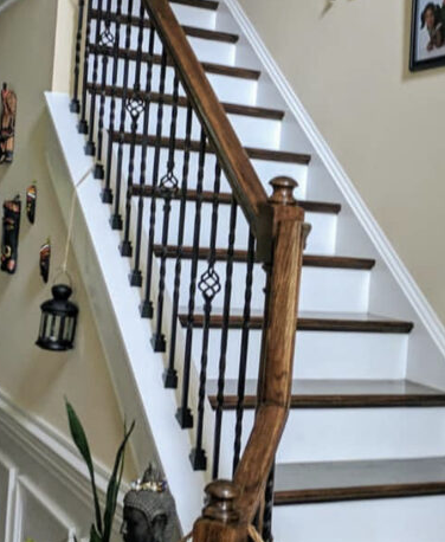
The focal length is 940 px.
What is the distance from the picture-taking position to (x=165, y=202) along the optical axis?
8.47 ft

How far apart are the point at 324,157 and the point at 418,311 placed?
34.4 inches

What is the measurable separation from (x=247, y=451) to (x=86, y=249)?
1338 millimetres

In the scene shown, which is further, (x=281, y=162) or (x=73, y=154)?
(x=281, y=162)

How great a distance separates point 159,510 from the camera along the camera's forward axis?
6.92 feet

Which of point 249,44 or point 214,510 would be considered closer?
point 214,510

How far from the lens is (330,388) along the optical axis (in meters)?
2.92

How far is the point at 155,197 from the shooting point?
2741 millimetres

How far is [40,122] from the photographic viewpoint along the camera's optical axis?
3607 millimetres

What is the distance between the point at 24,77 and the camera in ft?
12.8

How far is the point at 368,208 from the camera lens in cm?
351

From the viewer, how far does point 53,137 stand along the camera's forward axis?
335 centimetres

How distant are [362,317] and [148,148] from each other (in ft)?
3.36

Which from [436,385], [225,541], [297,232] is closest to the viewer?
[225,541]

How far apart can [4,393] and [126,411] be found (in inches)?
56.7

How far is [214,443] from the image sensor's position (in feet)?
7.52

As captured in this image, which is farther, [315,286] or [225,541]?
[315,286]

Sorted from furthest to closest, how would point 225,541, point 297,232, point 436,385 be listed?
1. point 436,385
2. point 297,232
3. point 225,541

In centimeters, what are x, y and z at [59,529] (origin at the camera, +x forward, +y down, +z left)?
(324, 89, 56)

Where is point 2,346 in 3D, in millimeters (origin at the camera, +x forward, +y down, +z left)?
(4013, 318, 926)

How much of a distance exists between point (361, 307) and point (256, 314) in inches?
21.9

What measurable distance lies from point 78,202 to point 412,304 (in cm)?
118

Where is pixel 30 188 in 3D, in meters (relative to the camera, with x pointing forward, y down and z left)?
(3.66, -0.32, 0.74)
